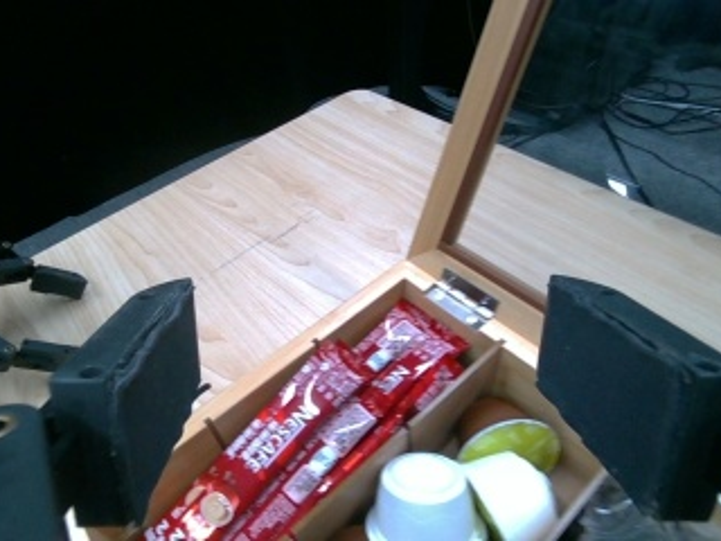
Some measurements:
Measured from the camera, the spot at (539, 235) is 42 cm away.
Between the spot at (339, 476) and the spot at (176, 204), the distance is 35 cm.
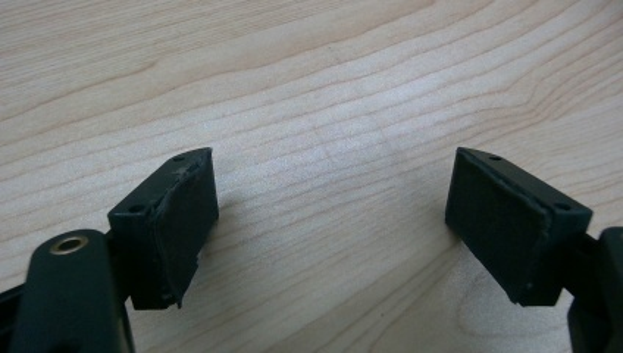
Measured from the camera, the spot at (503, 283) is 7 cm away.
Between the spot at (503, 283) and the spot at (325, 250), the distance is 5 cm.
